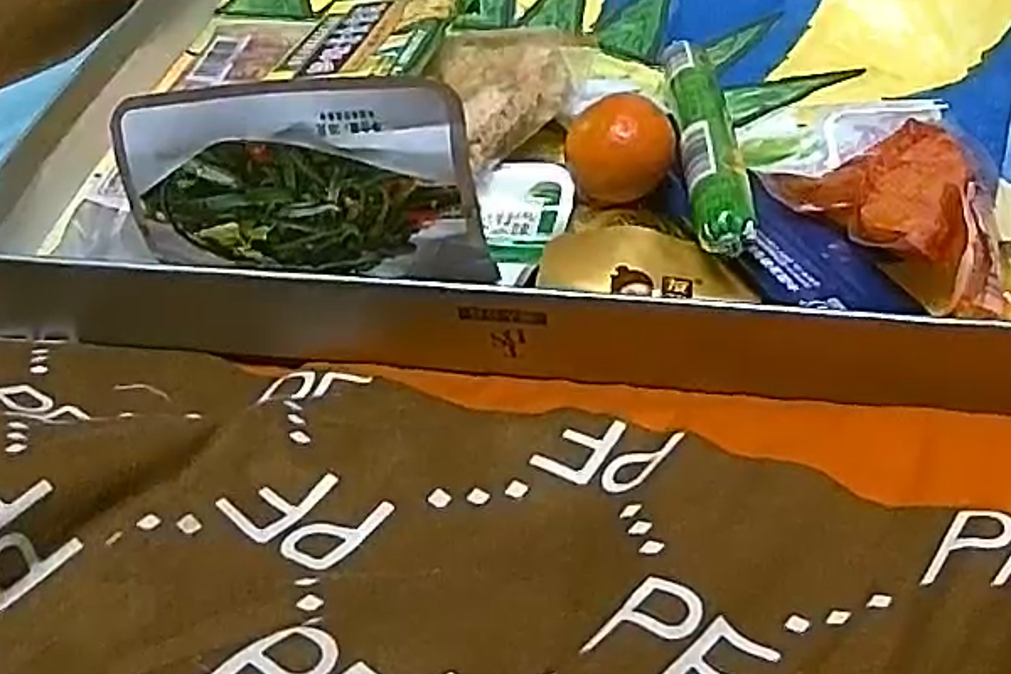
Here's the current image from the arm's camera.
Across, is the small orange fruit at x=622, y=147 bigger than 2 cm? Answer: yes
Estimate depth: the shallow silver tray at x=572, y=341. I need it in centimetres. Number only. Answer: 33.3
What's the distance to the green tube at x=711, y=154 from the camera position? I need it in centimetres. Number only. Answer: 36.5
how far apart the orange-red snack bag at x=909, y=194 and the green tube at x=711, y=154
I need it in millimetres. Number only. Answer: 59
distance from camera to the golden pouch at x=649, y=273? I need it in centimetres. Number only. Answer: 35.4
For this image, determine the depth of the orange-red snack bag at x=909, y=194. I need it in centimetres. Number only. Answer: 35.7
